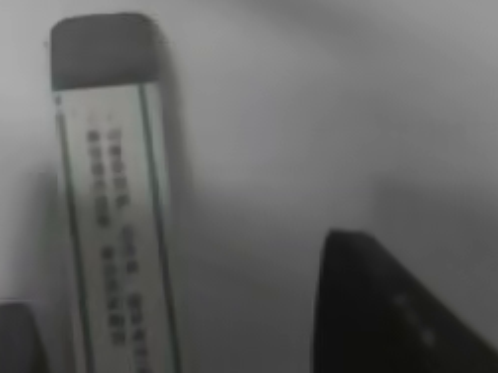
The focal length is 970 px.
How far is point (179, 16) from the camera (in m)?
0.154
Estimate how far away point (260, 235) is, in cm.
15.2
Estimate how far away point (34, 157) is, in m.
0.153
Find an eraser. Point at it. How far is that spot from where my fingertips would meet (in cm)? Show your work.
Where the fingertips would meet: pixel (139, 299), depth ≈ 12.0 cm
Eraser: pixel (122, 245), depth ≈ 14.4 cm
Forward = object depth - fingertip depth = 14.4 - 12.0 = 2.4 cm
Right of the fingertips ≈ -0.2 cm
Down from the fingertips ≈ -0.2 cm
Total distance = √(forward² + right² + down²) = √(2.4² + (-0.2)² + (-0.2)²) = 2.4 cm
